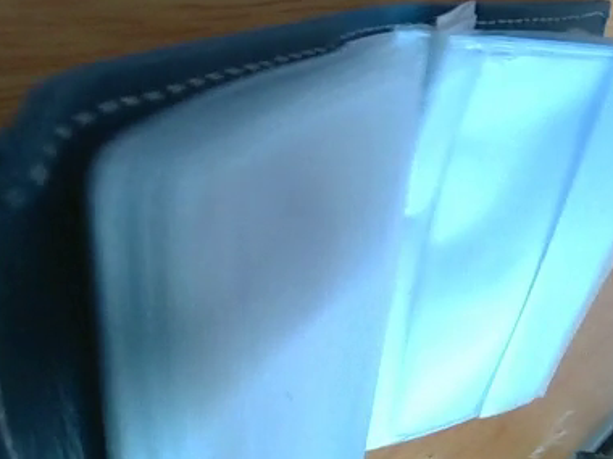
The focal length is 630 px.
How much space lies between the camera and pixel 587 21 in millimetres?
147

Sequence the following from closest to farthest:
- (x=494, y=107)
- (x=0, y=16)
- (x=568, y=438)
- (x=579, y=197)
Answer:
(x=0, y=16), (x=494, y=107), (x=579, y=197), (x=568, y=438)

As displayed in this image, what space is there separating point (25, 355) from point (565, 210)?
114 millimetres

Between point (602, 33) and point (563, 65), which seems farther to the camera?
point (602, 33)

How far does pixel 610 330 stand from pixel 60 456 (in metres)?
0.34

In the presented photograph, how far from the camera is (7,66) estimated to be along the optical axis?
6.6 centimetres

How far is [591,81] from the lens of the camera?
0.385ft

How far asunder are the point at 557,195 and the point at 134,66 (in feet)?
0.31

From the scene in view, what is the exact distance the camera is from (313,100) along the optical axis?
7.4cm

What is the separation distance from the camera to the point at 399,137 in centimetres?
9.4

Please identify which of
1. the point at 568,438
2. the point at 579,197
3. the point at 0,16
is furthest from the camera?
the point at 568,438

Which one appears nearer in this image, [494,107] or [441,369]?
[494,107]

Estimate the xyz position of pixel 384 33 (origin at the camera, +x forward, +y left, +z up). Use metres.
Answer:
(0.097, -0.012, 0.030)

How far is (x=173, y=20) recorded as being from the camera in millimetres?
77

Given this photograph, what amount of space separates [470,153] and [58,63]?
0.07 metres

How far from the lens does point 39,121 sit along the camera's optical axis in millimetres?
67

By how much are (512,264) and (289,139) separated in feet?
0.28

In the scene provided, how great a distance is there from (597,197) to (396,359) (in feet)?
0.19

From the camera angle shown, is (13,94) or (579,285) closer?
(13,94)

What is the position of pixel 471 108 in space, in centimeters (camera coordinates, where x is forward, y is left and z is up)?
(10.8, -2.8, 2.0)

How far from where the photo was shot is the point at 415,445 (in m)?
0.20

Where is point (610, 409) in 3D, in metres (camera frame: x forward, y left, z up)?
(0.489, -0.243, -0.145)

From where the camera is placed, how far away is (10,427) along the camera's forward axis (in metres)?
0.06
